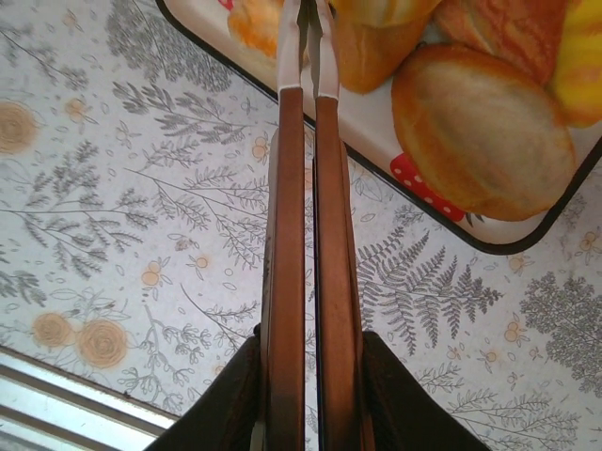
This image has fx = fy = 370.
Q1. Next, the distance between the point at (73, 373) and the round bun seen at (484, 141).
A1. 13.6 inches

Q2. Need depth of the point at (93, 410) from the camera.
A2. 11.3 inches

Q3. How far off is the round bun seen at (484, 141) from whoever took this picture?
A3. 8.9 inches

